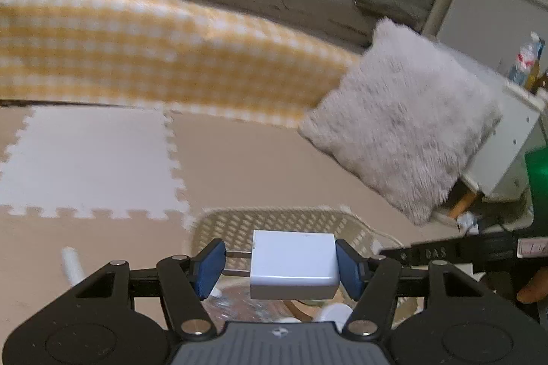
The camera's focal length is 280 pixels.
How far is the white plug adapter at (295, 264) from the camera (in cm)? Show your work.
True size: about 3.5 cm
Edges: (294, 300), (296, 232)
Apparent size = sqrt((296 - 294)^2 + (300 - 232)^2) = 68 px
Distance = focal length * true size / apparent size = 280 * 3.5 / 68 = 14.4 cm
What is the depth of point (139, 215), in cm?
30.7
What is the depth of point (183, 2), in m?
0.436
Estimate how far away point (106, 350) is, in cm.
4.5
